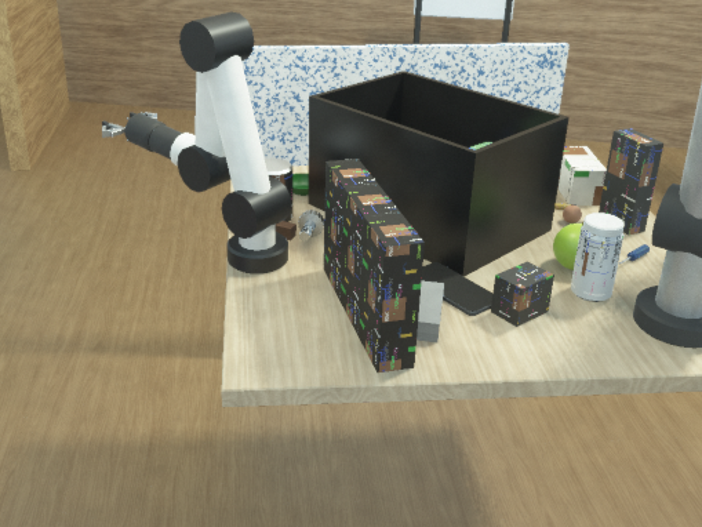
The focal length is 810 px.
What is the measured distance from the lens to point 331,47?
1921 millimetres

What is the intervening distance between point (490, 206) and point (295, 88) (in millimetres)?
796

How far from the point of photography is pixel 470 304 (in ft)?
4.160

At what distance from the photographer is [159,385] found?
7.271 ft

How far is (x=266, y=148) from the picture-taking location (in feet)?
6.650

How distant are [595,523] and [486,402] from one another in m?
0.443

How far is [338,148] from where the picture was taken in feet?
4.814

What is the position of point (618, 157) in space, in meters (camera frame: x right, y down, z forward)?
(0.483, -0.192, 1.493)

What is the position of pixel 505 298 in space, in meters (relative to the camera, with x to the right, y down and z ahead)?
(0.229, 0.052, 1.231)

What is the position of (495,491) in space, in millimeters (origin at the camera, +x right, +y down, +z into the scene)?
(333, 526, 1937)

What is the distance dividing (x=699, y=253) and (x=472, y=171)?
1.108 feet

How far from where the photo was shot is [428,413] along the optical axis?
85.40 inches

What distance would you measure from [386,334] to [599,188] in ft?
2.335

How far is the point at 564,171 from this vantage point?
5.383 ft

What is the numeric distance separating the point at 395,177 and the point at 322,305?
0.275 m

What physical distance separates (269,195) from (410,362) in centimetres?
37.2

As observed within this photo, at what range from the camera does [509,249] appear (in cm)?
143.2

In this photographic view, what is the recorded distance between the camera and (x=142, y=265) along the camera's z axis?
278.5cm
